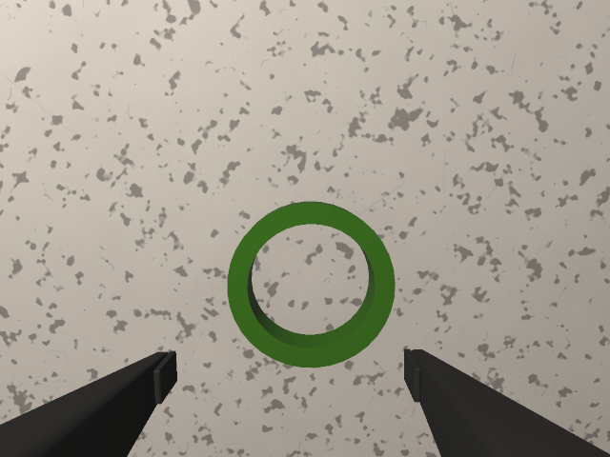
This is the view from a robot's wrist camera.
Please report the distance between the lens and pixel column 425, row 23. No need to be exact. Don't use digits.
twenty-seven centimetres
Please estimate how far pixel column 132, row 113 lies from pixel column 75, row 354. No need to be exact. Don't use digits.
sixteen centimetres
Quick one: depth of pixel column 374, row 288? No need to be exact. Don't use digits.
twenty-seven centimetres
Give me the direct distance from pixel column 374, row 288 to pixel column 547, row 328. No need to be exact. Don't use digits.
thirteen centimetres
